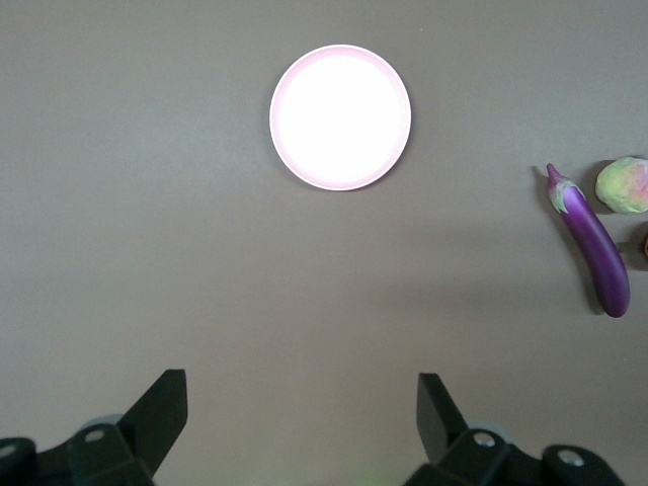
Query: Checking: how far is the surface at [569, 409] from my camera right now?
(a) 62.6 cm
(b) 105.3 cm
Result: (a) 62.6 cm
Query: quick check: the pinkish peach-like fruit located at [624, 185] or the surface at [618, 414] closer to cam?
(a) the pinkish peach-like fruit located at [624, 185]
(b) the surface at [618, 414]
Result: (a) the pinkish peach-like fruit located at [624, 185]
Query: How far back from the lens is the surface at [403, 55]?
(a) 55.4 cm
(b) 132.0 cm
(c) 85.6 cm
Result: (a) 55.4 cm
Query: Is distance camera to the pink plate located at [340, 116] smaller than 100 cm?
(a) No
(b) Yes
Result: (b) Yes
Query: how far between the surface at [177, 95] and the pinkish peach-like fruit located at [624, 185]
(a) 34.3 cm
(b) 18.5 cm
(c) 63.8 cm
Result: (c) 63.8 cm
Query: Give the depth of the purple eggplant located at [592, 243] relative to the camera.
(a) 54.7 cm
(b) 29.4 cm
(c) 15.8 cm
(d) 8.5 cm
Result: (a) 54.7 cm
